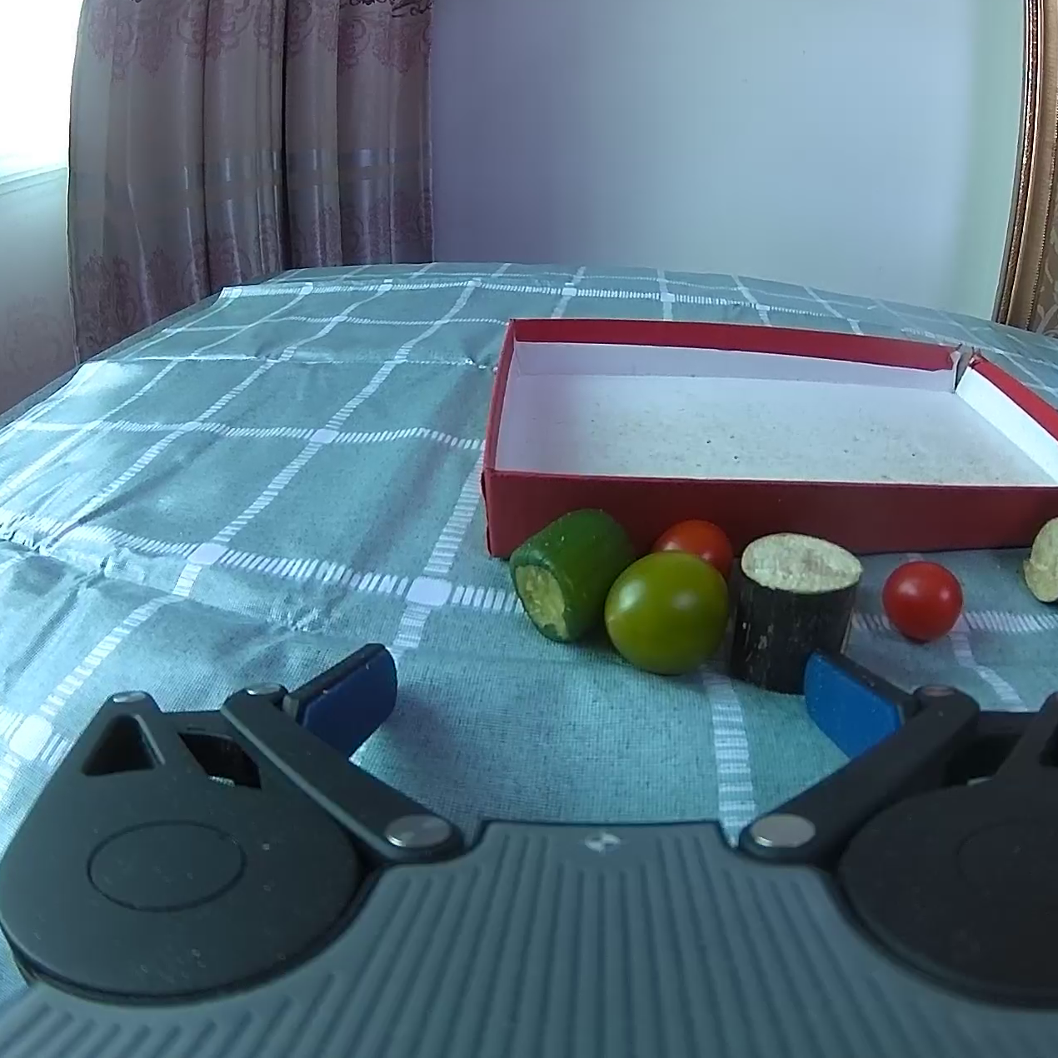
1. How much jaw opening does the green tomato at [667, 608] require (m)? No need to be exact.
It's about 0.03 meters across.
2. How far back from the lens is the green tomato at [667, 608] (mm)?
157 millimeters from the camera.
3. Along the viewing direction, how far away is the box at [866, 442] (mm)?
Maybe 315 millimeters.
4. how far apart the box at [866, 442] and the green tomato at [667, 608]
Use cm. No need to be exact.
Best guess: 21 centimeters.
